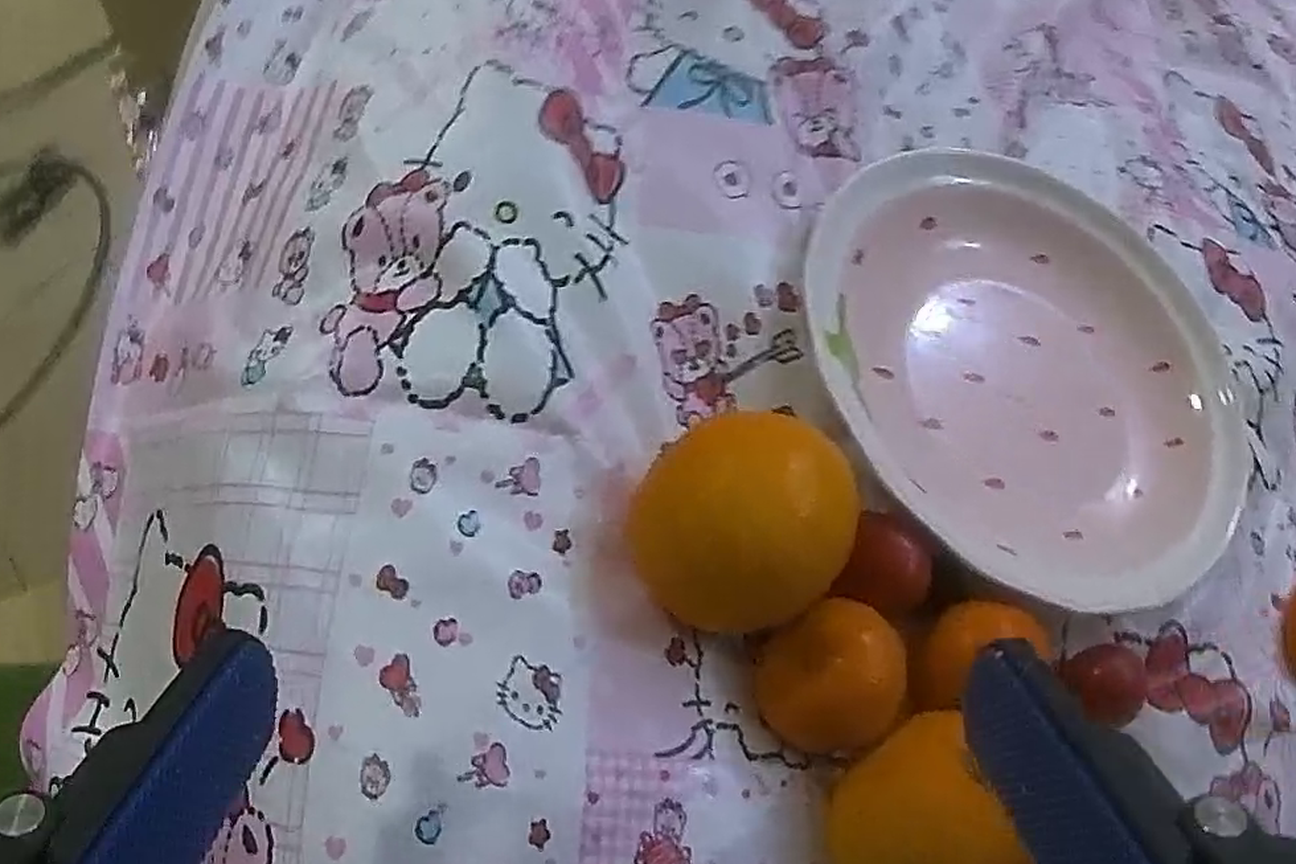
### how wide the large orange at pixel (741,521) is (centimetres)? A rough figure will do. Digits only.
6

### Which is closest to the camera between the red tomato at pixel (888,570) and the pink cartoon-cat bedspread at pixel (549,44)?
red tomato

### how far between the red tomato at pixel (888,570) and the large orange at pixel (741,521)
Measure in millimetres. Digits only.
57

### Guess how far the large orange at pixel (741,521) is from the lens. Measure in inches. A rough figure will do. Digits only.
8

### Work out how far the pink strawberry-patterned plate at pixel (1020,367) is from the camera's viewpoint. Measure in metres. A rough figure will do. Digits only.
0.29

